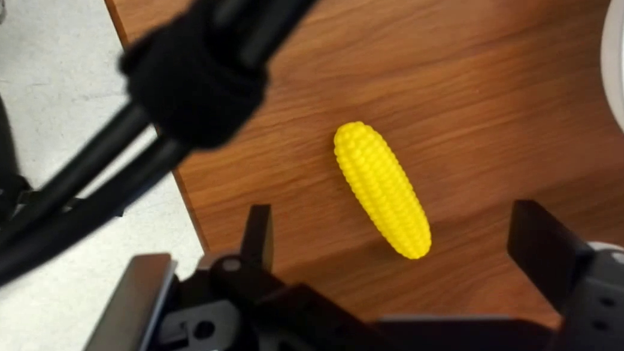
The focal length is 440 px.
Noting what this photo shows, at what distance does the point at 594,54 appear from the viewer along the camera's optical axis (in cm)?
25.8

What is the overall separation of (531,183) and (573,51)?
0.269 feet

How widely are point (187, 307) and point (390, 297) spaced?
0.643ft

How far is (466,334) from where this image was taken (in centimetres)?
9.1

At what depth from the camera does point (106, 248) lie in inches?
38.81

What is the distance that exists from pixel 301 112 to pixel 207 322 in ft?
0.519

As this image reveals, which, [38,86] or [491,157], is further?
[38,86]

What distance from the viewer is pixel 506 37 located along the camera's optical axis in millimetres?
251

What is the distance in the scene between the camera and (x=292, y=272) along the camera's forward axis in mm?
273

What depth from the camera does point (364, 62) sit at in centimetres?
24.9

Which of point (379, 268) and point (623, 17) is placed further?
point (379, 268)

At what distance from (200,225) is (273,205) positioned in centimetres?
4.5

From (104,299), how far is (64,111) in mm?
426

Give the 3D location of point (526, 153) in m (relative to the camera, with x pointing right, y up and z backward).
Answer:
(0.132, 0.013, -0.268)

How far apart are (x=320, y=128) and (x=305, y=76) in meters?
0.031

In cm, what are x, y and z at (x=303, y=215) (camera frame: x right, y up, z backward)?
(-0.5, -2.4, -26.6)

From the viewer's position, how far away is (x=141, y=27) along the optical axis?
233 mm

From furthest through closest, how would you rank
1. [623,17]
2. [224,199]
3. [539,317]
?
[539,317]
[224,199]
[623,17]

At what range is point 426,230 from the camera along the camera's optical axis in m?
0.243

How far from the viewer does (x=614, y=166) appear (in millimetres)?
274

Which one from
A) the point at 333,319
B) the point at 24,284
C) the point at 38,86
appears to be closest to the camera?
the point at 333,319

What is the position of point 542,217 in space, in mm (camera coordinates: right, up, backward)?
(75, -13, -141)

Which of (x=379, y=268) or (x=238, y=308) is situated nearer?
(x=238, y=308)
